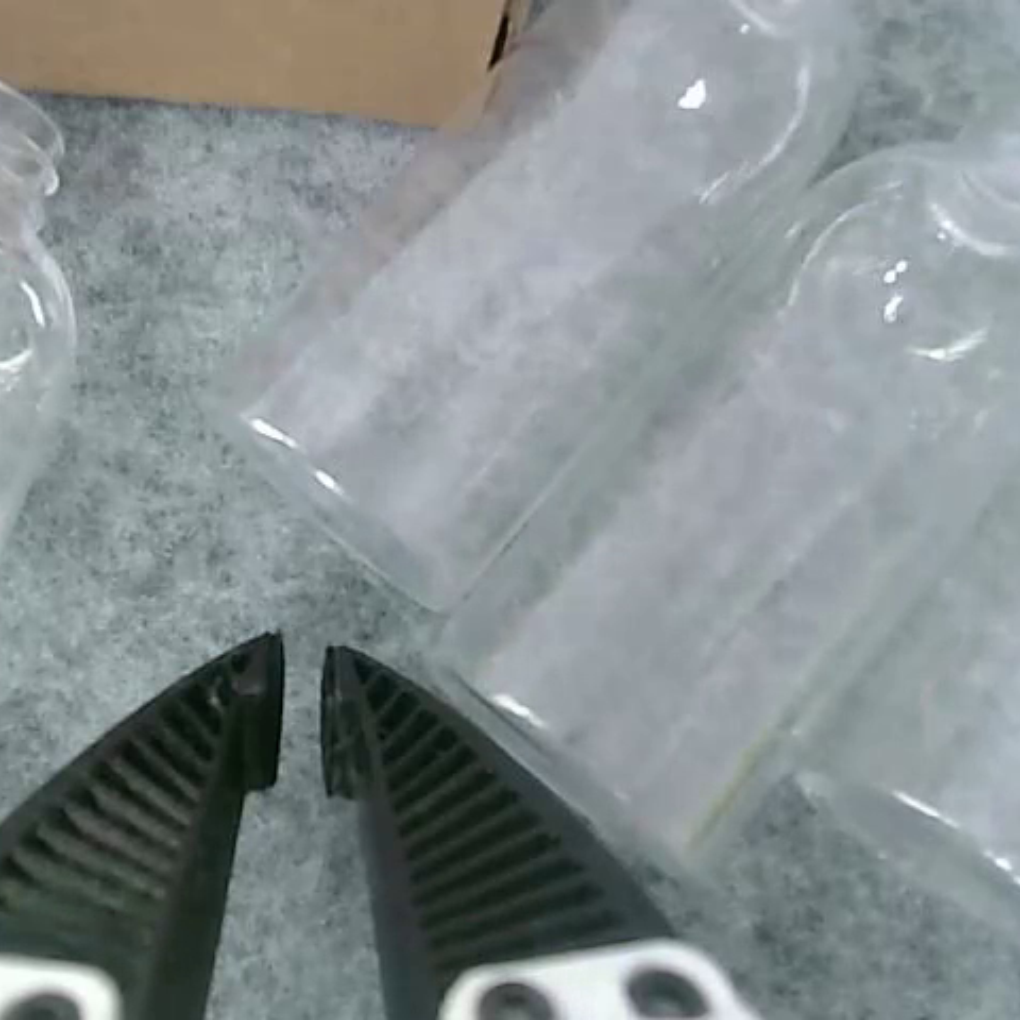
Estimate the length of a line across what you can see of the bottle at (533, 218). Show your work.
Physical size: about 5.2 cm
Edges: (442, 136), (688, 356)
Size in the image = sqrt((688 - 442)^2 + (356 - 136)^2) = 330 px
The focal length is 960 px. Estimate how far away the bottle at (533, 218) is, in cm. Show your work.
Depth = focal length * physical size / size in the image = 960 * 5.2 / 330 = 15.1 cm
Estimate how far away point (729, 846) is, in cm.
13.6
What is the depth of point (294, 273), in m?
0.15
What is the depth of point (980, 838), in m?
0.14
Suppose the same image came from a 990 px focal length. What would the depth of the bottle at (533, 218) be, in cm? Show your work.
Depth = focal length * physical size / size in the image = 990 * 5.2 / 330 = 15.6 cm
